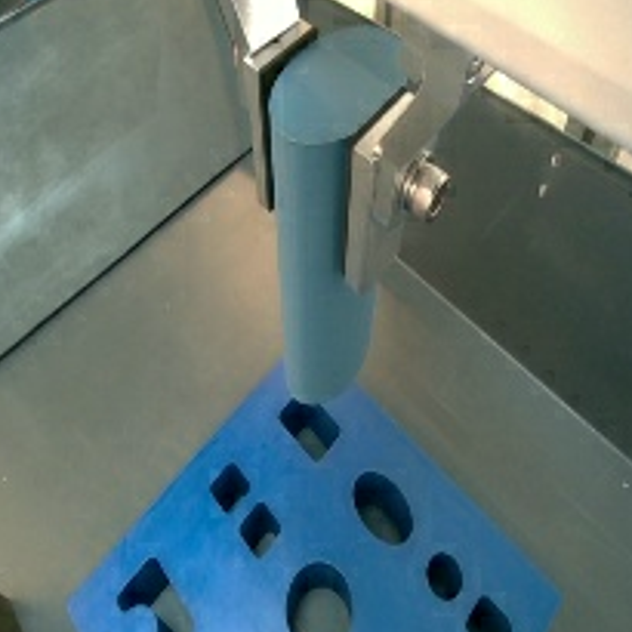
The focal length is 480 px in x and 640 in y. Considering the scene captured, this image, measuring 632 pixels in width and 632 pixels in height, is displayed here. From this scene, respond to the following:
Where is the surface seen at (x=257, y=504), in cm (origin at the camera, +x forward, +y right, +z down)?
(33.7, -4.1, 10.0)

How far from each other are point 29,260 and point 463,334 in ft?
1.41

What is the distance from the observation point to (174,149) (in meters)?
0.55

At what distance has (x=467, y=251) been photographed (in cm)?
44.2

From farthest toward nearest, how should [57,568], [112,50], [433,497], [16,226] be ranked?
[112,50], [16,226], [57,568], [433,497]

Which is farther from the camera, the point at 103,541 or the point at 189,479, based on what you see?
the point at 103,541

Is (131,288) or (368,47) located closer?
(368,47)

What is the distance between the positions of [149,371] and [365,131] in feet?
1.24

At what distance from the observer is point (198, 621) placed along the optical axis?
30.3cm

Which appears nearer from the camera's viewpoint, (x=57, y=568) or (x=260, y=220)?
(x=57, y=568)

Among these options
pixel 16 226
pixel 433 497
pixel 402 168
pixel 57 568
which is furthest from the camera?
pixel 16 226

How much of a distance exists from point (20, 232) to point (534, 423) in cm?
49.8

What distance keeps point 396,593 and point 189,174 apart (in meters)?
0.41

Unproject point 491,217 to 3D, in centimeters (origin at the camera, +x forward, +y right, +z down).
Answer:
(41.2, 14.9, -6.3)

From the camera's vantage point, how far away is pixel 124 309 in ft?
1.58

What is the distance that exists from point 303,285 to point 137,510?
1.006 feet

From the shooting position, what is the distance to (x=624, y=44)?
0.06 metres

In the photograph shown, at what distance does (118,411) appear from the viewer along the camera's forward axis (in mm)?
429

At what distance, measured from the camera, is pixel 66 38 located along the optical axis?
0.47m

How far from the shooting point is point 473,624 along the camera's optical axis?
32.9cm

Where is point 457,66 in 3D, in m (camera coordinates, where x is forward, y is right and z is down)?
(0.095, 0.028, -0.037)

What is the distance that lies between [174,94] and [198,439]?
12.06 inches

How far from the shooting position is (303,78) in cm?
12.4
